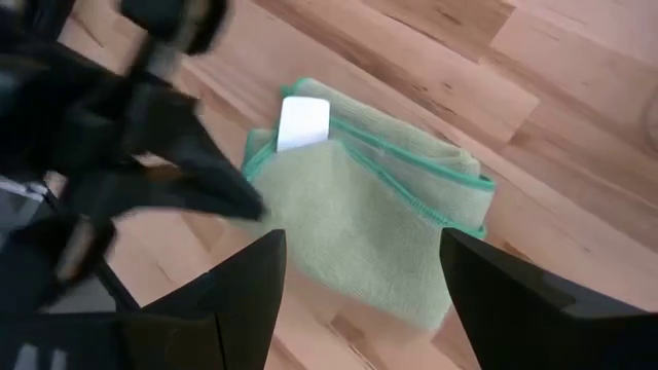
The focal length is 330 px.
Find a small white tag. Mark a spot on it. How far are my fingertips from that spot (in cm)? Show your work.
Where the fingertips would meet: pixel (365, 243), depth ~ 10.9 cm
Small white tag: pixel (304, 121), depth ~ 24.9 cm
Forward = object depth - fingertip depth = 24.9 - 10.9 = 14.0 cm
Right of the fingertips ~ -3.2 cm
Down from the fingertips ~ -6.7 cm
Total distance = sqrt(forward**2 + right**2 + down**2) = sqrt(14.0**2 + (-3.2)**2 + (-6.7)**2) = 15.8 cm
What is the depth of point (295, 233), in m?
0.239
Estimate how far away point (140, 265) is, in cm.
33.9
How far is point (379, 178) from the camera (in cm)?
23.4
